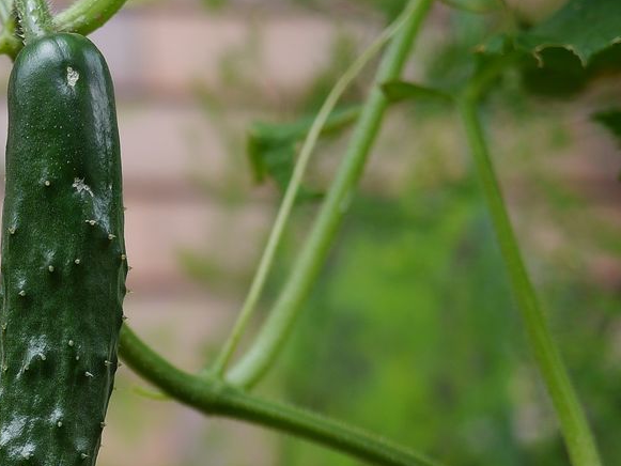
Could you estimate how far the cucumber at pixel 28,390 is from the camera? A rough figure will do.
410 millimeters
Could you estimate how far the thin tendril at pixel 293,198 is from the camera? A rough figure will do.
536 millimeters
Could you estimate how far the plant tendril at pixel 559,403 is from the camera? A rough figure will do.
513 millimeters
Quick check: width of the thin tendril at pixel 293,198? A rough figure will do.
3 millimeters
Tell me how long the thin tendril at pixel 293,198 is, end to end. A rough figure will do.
106 millimeters
